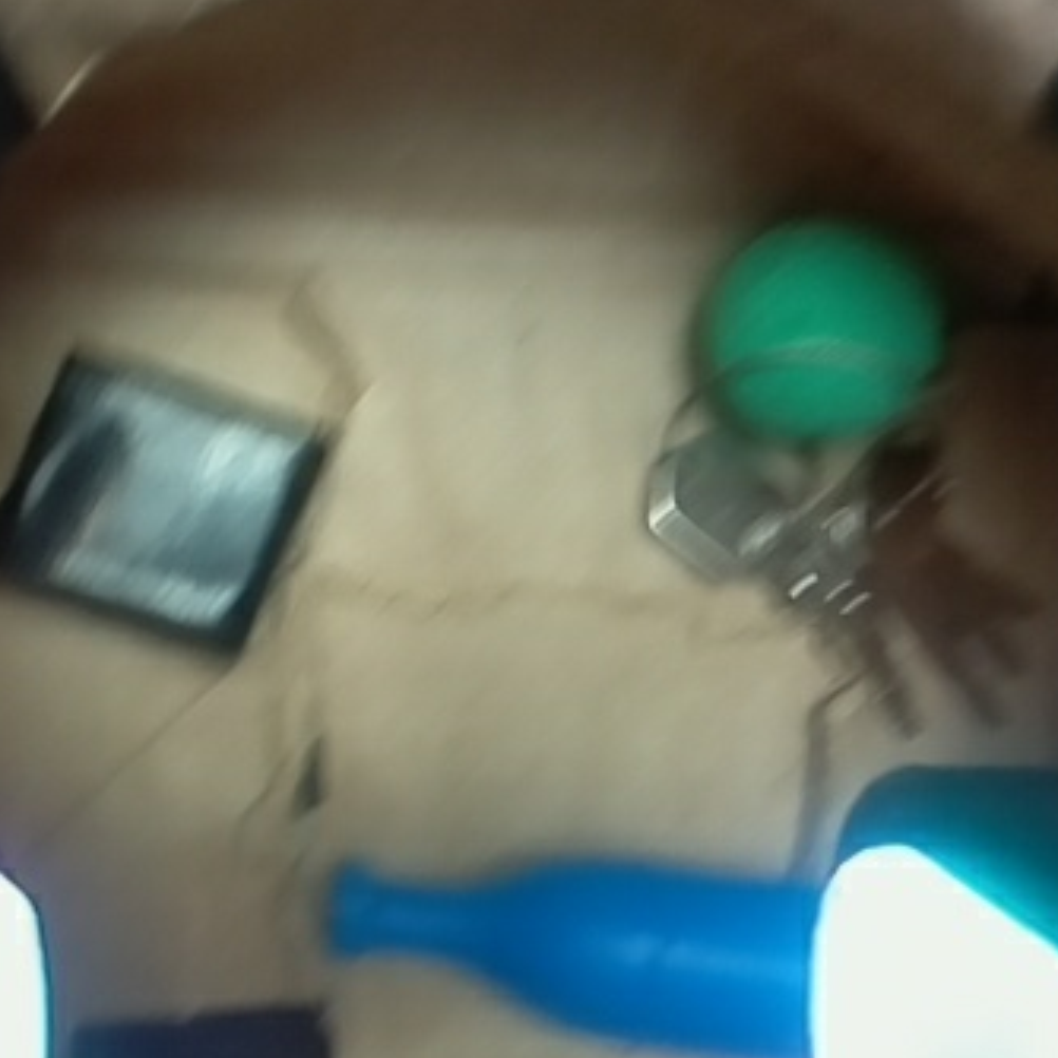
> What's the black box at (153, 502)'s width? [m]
0.046
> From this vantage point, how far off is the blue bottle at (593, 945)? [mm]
178
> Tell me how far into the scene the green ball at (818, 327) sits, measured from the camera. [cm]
17.6
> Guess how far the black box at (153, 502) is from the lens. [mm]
174
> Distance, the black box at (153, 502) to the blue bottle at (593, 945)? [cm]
10.7
